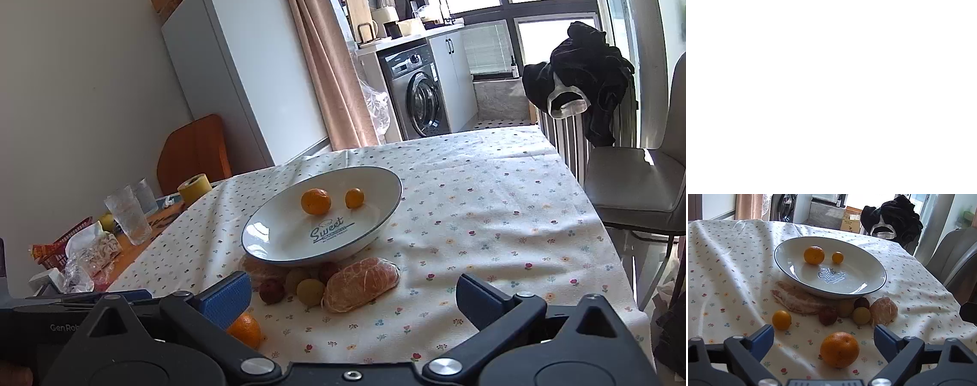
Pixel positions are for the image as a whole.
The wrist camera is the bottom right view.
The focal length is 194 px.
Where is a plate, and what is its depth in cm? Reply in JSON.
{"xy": [868, 264], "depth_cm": 39.2}
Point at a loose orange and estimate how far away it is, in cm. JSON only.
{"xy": [839, 350], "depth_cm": 19.5}
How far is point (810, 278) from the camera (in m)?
0.344
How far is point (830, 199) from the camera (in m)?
2.834
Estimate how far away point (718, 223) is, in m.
0.505
